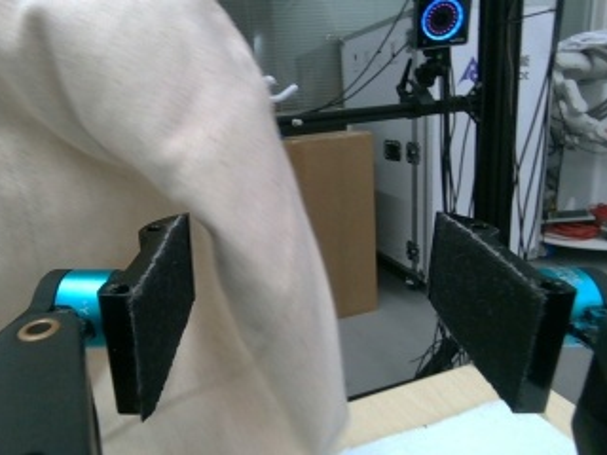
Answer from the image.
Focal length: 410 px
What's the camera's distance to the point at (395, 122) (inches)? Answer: approximately 87.2 inches
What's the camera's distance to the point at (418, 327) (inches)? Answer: approximately 83.8 inches
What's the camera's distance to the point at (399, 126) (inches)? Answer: approximately 86.1 inches
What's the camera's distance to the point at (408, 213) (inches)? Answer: approximately 91.4 inches
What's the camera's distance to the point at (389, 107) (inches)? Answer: approximately 45.8 inches
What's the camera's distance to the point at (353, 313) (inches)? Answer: approximately 88.1 inches
